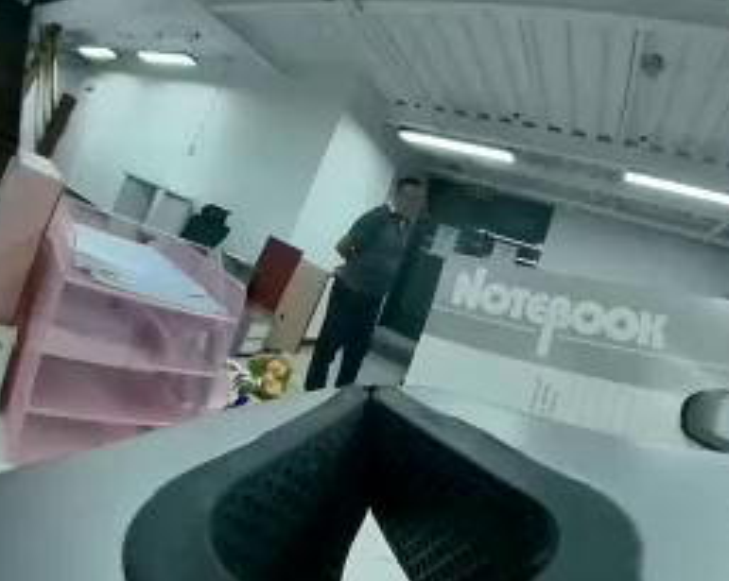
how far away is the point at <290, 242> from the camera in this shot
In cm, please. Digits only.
385
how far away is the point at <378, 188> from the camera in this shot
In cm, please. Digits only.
475
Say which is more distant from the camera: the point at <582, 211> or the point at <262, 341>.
point at <582, 211>
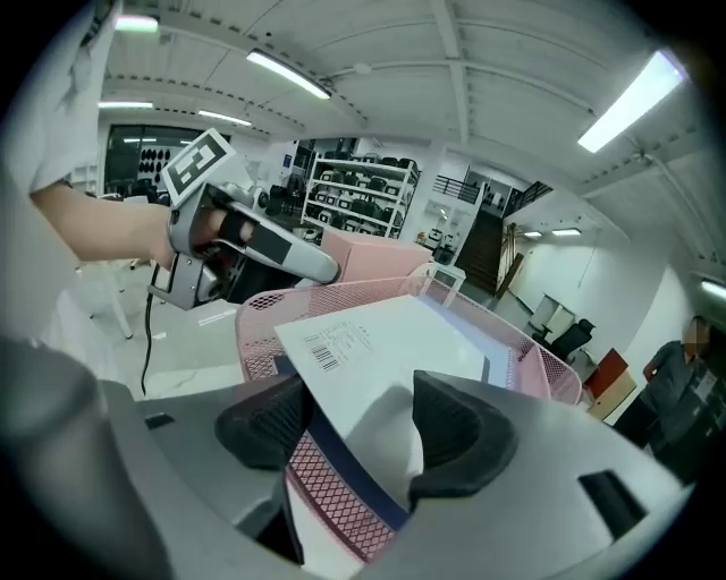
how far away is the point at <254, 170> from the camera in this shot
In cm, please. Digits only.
429
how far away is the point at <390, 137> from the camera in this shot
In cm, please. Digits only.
260
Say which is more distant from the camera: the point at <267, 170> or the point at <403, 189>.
point at <267, 170>
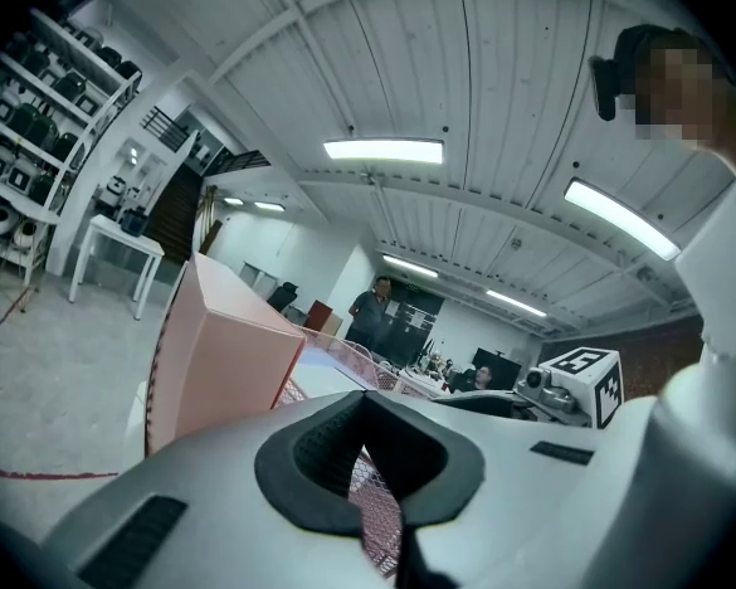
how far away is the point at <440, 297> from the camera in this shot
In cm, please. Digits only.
463
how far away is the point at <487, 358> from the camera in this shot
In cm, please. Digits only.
418
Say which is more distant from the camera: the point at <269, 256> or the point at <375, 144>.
point at <269, 256>
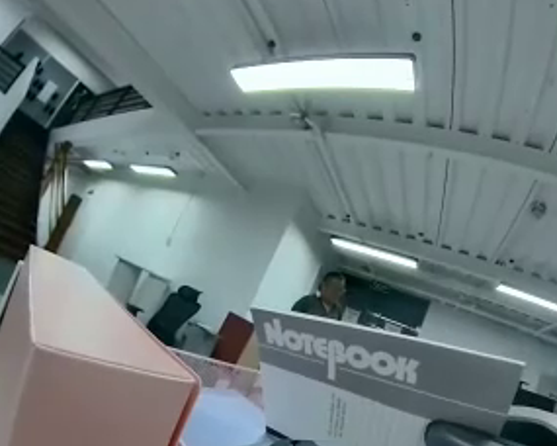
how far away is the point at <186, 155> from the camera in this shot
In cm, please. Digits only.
437
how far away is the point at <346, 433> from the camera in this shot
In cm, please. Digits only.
18
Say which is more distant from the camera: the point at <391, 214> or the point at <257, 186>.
point at <257, 186>
